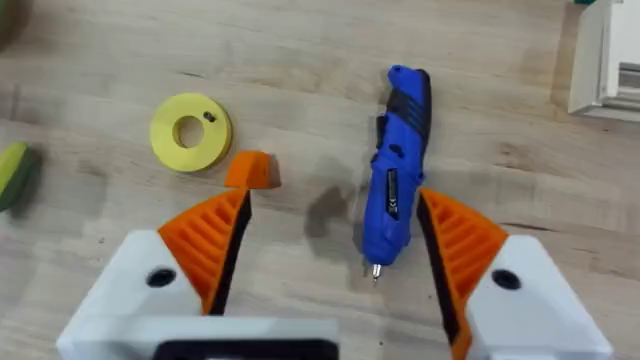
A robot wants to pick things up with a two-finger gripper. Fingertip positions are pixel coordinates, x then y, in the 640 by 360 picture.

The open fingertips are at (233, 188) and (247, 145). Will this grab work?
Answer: Yes

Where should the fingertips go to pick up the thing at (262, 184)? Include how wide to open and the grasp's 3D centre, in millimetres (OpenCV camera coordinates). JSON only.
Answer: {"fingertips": [[245, 137], [250, 206]], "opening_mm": 68, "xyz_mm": [-75, -2, 359]}

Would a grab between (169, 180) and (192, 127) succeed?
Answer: Yes

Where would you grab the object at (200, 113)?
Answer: [[193, 132], [210, 89]]

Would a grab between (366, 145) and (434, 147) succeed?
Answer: Yes

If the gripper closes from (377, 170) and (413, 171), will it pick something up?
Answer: No

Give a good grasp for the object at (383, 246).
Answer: [[359, 162], [432, 172]]

